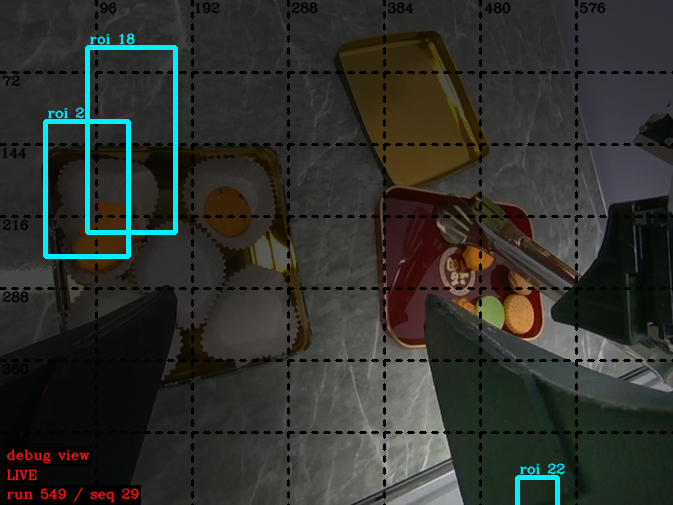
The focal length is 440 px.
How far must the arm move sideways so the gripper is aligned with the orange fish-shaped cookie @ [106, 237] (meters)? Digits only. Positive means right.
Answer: -0.148
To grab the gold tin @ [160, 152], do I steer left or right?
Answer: left
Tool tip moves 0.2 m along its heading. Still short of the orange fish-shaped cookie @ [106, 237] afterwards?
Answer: No
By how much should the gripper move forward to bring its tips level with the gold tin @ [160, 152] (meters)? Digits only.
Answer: 0.185
